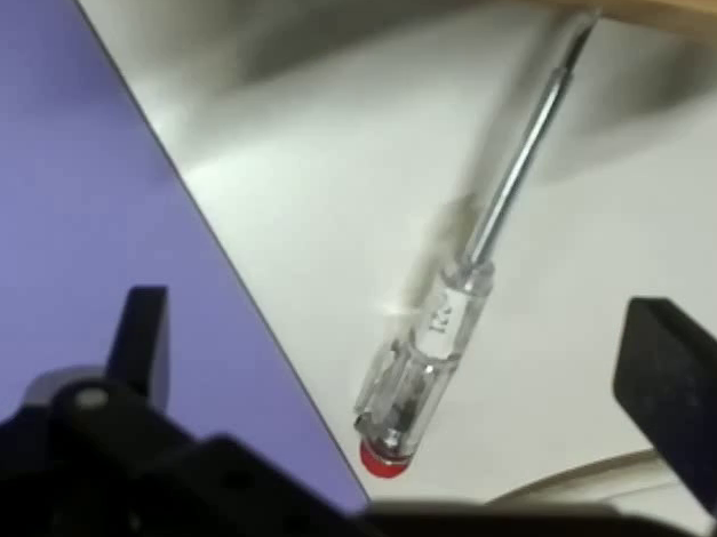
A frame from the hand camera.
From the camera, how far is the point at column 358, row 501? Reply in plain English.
10.5 inches or so.
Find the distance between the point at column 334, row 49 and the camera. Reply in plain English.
Around 7.7 inches.
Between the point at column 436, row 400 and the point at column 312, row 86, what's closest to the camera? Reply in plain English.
The nearer one is the point at column 312, row 86.
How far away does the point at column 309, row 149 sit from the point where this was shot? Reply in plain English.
That's 8.2 inches.
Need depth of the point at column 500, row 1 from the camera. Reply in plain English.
It's 7.7 inches away.
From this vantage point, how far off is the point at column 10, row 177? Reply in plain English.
It's about 7.8 inches away.
